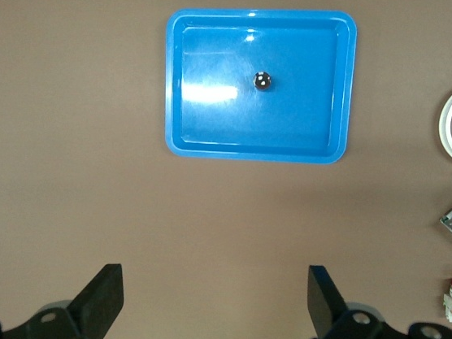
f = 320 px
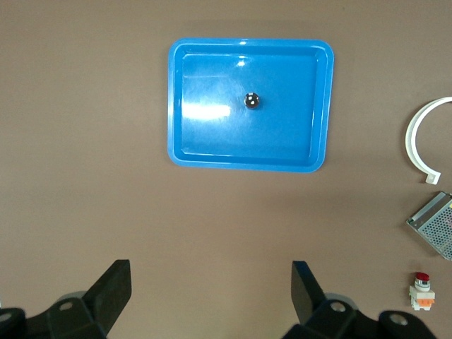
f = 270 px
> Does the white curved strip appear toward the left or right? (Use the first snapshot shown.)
right
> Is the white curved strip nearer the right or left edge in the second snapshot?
right
